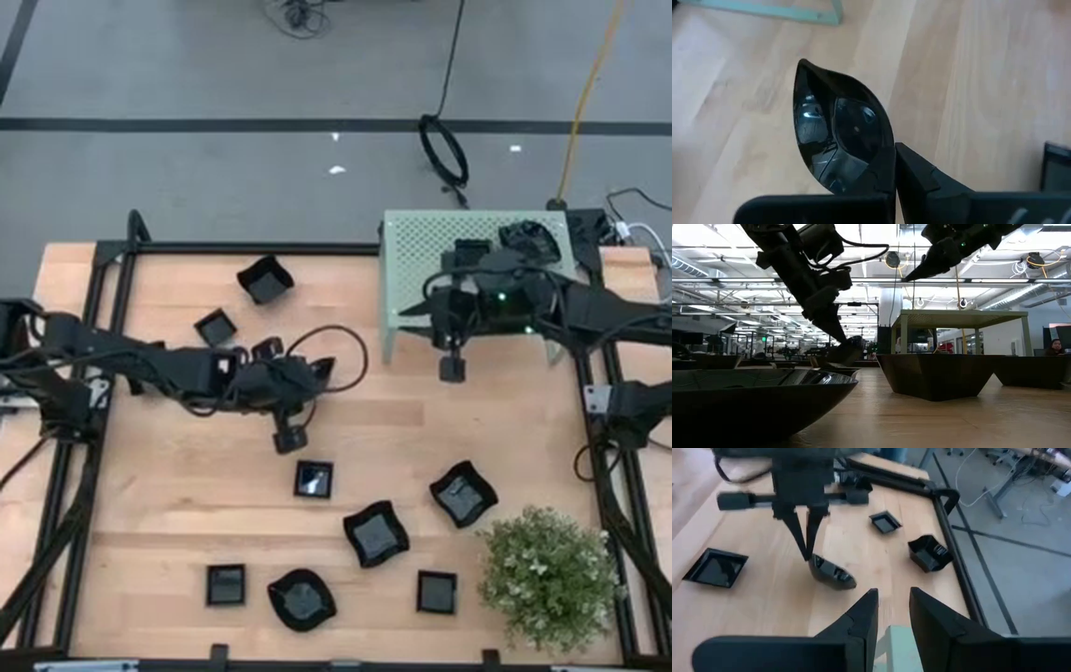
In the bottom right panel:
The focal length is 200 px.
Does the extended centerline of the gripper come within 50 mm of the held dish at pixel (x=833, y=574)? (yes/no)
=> no
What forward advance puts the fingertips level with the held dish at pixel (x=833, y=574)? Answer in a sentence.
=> To be level with the held dish at pixel (x=833, y=574), the gripper must still advance 173 mm.
